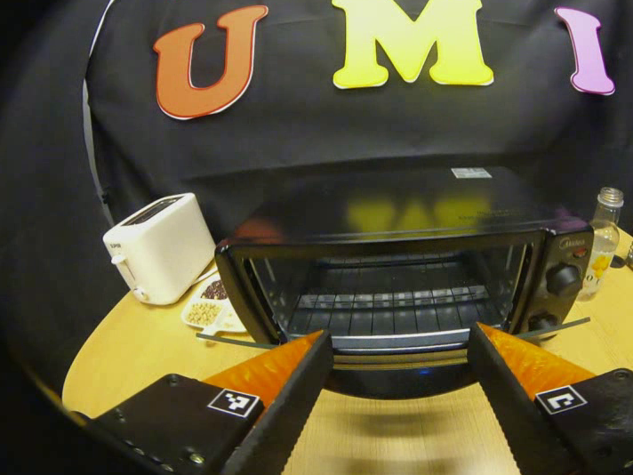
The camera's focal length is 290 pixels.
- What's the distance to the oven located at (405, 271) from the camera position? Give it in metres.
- 0.365 m.
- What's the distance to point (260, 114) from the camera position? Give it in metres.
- 0.511 m.
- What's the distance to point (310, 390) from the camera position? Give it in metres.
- 0.115 m.
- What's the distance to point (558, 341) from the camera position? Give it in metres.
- 0.223 m.
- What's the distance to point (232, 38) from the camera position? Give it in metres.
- 0.459 m.
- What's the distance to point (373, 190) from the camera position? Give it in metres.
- 0.290 m.
